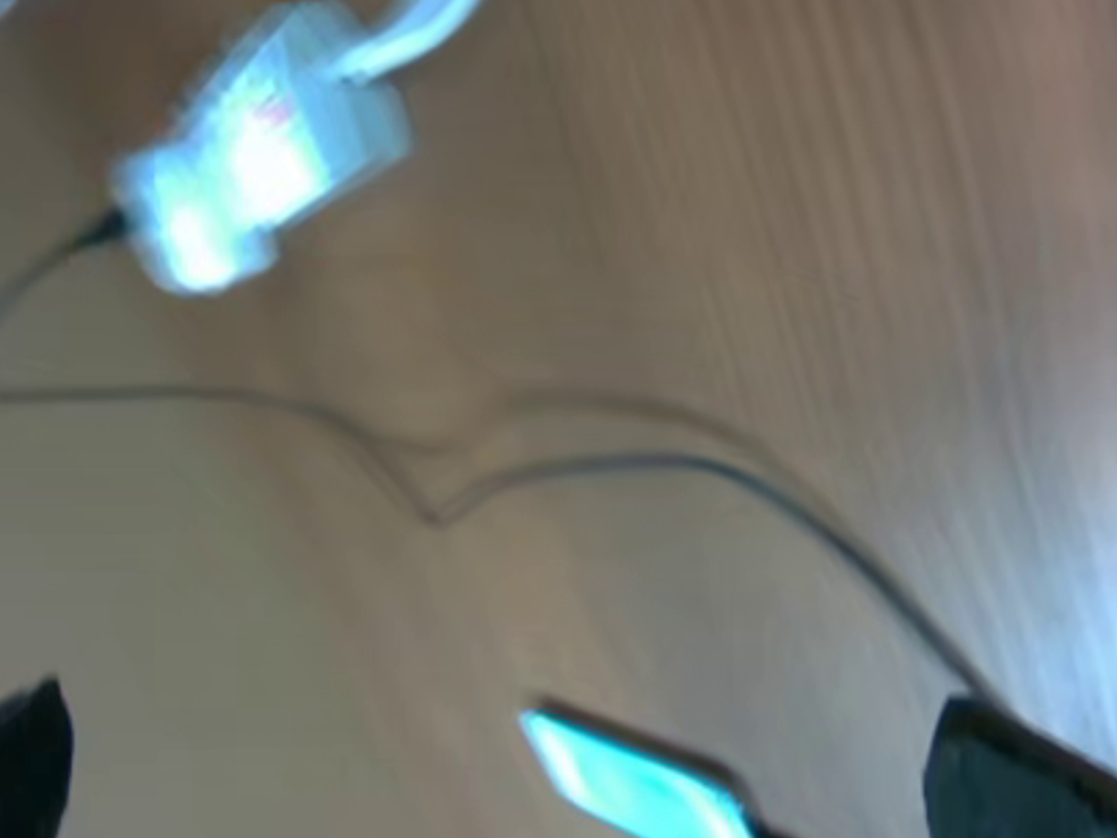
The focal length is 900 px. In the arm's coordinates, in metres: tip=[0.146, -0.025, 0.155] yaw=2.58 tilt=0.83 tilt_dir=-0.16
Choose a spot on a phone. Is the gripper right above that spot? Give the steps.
Phone: pixel (663, 795)
Where the gripper would land: (1076, 201)
Error right in the image ~ -0.054 m
Error up in the image ~ -0.339 m
Image right, in the arm's axes = (cos(yaw), sin(yaw)) = (cos(2.58), sin(2.58)) = (-0.846, 0.533)
Image up, in the arm's axes = (-sin(yaw), cos(yaw)) = (-0.533, -0.846)
Move = error right * image right + error up * image up = -0.054 * (-0.846, 0.533) + (-0.339) * (-0.533, -0.846) = (0.226, 0.258) m
Target = tip + move = (0.146, -0.025) + (0.226, 0.258) = (0.372, 0.233) m
Length of the move = sqrt(0.226**2 + 0.258**2) = 0.343 m
Lined up (within 0.02 m)? 0.343 >= 0.02, so no
